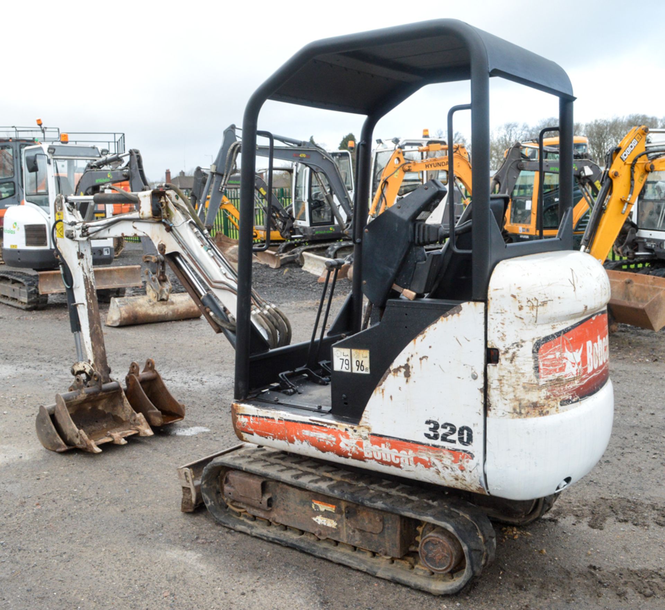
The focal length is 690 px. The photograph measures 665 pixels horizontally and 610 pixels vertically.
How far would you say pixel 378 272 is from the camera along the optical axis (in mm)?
3379

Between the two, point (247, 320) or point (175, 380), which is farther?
point (175, 380)

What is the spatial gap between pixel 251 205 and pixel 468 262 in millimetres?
1125

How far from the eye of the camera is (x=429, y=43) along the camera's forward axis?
3168 millimetres

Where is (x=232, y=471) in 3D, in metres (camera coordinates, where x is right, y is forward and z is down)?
(-0.57, 3.93, 0.95)

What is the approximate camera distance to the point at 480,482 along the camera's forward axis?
116 inches

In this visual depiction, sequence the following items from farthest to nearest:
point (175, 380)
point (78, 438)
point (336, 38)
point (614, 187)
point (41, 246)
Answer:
point (41, 246), point (614, 187), point (175, 380), point (78, 438), point (336, 38)

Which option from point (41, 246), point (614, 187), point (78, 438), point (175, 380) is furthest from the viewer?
point (41, 246)

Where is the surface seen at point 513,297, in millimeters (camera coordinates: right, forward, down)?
(729, 2760, -31)

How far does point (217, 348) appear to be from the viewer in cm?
877

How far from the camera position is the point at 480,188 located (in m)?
2.77

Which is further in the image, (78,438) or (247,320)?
(78,438)

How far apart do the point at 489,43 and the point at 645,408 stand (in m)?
4.50

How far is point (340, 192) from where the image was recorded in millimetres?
11070

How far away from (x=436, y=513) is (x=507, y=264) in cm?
120

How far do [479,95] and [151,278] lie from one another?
28.2ft

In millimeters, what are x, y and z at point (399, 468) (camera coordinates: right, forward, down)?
(307, 3160, 751)

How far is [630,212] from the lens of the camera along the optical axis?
34.8 ft

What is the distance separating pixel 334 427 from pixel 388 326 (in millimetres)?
592

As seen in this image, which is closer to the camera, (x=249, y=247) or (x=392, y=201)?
(x=249, y=247)

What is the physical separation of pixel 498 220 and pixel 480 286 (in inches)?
31.1

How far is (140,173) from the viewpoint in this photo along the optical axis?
1045cm

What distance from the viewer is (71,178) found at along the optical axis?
12.2 metres
